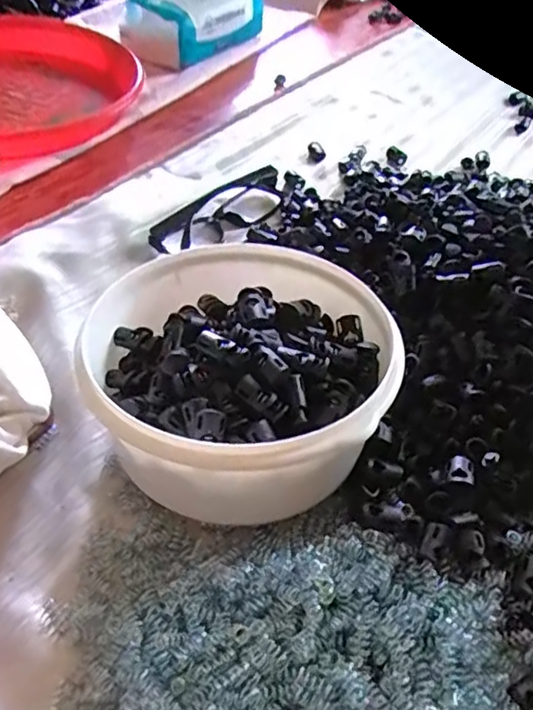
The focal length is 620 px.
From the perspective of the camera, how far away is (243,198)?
0.525m

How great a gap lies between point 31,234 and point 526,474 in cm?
38.5

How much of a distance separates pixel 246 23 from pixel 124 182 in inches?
12.59

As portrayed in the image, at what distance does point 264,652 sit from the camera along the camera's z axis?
261 millimetres

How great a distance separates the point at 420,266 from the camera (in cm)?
38.0

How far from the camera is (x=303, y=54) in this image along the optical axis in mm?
774

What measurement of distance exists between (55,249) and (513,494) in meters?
0.349

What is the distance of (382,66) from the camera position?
74.7 cm

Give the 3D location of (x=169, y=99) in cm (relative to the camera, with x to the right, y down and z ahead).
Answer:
(-10.2, -26.7, 65.6)

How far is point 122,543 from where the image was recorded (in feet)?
1.023

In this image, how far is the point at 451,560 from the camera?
0.286 metres

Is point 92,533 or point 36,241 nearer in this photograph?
point 92,533

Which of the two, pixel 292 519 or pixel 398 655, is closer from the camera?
pixel 398 655

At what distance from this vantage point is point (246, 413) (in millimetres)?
289

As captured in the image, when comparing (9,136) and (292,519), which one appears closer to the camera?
(292,519)

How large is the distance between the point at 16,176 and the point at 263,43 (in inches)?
15.36

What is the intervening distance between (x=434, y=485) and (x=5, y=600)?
0.711 ft

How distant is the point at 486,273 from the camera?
363 millimetres

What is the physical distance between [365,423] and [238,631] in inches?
4.30

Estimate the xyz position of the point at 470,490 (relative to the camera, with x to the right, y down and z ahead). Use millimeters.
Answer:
(100, 66, 298)

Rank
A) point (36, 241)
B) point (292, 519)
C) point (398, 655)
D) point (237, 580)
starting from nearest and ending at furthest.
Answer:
point (398, 655)
point (237, 580)
point (292, 519)
point (36, 241)

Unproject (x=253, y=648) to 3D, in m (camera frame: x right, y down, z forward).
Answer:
(-0.006, 0.127, 0.262)

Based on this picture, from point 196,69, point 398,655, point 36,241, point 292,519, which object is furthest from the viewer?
point 196,69
